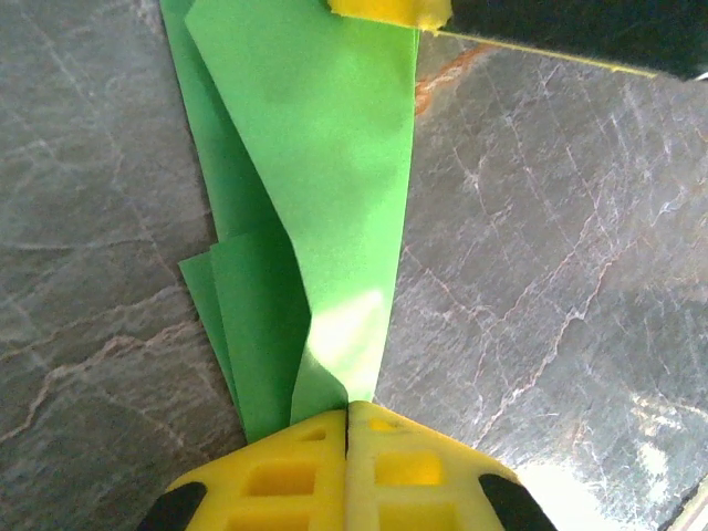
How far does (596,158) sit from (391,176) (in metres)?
0.083

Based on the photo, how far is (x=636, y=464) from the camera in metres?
0.160

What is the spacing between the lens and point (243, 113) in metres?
0.080

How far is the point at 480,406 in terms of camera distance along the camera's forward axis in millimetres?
117

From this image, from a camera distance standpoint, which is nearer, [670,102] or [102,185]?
[102,185]

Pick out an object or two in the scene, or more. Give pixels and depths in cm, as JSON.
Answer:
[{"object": "green paper sheet", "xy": [321, 166], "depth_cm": 8.7}]

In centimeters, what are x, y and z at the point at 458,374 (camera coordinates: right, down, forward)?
(2.8, 2.8, 11.2)

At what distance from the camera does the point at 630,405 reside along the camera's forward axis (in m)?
0.156

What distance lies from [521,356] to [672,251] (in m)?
0.091

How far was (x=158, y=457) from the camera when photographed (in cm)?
7.7

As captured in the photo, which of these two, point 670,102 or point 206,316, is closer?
point 206,316

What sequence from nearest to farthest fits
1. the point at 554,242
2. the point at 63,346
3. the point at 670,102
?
the point at 63,346 → the point at 554,242 → the point at 670,102

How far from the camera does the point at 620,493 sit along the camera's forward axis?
155mm

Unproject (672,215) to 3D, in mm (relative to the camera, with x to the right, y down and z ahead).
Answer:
(123, -20, 164)

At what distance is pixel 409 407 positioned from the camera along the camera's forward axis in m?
0.105

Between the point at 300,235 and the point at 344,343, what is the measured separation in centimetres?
2.5

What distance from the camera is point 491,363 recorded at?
0.118 meters

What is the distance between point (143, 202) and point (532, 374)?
0.112m
